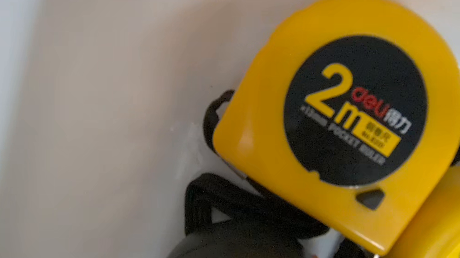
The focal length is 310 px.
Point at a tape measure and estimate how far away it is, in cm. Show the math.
Position in the image: (342, 122)
Edges: (259, 52), (447, 166)
Apparent size = √((447 − 259)² + (166 − 52)²) = 220 px
Physical size ≈ 5.5 cm
Depth = focal length × physical size ÷ apparent size = 310 × 5.5 ÷ 220 = 7.8 cm
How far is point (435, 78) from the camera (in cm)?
7.5
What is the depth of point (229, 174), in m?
0.11
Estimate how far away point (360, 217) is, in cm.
8.0
